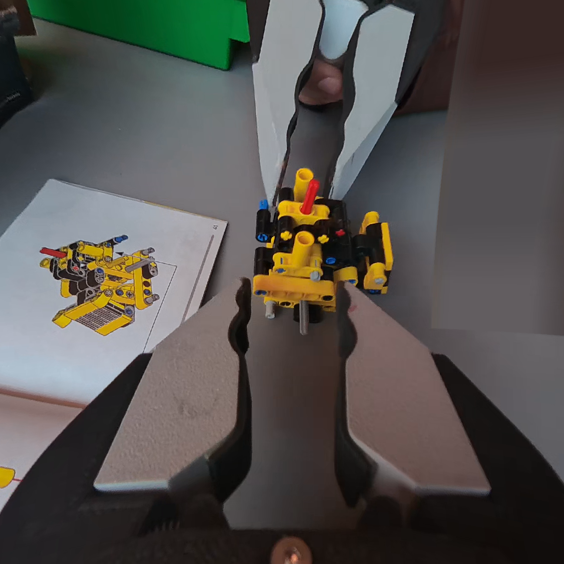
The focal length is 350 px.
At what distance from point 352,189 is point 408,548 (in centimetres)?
22.9

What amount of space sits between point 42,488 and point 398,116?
0.33 m

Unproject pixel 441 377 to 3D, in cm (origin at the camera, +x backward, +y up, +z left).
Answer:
(-8.2, -2.4, -3.9)

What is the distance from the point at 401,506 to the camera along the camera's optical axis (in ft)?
0.20

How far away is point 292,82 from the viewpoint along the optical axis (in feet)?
0.58

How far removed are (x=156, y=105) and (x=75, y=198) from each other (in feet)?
0.31

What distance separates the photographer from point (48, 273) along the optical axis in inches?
6.92

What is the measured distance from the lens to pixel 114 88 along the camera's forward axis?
26.0 centimetres

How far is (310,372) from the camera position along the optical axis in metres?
0.18

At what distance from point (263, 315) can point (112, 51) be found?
0.24 metres

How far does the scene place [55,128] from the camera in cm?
23.3

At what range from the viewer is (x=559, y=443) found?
0.18m

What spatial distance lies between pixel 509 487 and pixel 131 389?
0.264 feet

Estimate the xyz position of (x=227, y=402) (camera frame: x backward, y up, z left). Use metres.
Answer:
(-0.077, -0.028, 0.012)

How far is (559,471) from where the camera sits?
0.17m

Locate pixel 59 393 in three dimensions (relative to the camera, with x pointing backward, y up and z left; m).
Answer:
(-0.151, -0.049, 0.095)

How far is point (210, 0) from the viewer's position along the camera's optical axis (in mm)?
251
